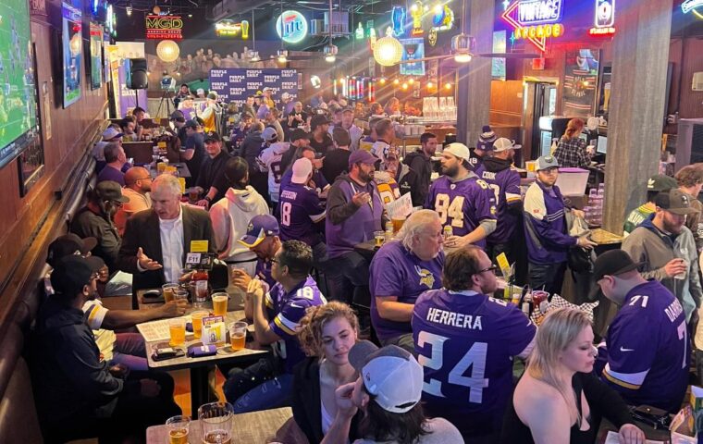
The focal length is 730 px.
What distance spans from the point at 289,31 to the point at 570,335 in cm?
1917

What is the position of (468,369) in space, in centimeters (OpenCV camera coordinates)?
(57, 72, 356)

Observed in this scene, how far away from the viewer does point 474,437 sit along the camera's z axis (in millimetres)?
3654

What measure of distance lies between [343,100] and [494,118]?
4372 mm

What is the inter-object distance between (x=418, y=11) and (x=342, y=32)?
13.8ft

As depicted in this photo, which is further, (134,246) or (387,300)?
(134,246)

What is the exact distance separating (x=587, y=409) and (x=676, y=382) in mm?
846

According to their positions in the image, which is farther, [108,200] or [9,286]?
[108,200]

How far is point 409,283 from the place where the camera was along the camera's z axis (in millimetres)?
4668

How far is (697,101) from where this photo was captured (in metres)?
12.2

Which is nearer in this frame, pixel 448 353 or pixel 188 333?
pixel 448 353

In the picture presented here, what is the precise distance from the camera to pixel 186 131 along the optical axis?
12547 millimetres

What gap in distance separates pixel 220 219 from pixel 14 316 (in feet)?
9.03

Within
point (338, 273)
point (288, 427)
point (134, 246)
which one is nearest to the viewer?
point (288, 427)

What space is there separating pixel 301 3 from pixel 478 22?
658 inches

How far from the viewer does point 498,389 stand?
12.0 ft

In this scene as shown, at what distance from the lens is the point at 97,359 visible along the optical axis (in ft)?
13.4

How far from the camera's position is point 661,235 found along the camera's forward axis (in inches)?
208

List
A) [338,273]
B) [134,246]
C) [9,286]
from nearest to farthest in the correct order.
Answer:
[9,286]
[134,246]
[338,273]

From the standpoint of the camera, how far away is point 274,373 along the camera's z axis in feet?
14.6

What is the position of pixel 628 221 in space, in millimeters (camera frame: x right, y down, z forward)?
(2452, -4, 6449)

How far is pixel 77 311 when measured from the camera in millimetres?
4035

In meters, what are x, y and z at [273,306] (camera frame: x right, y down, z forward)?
(-0.47, 0.51, 4.37)
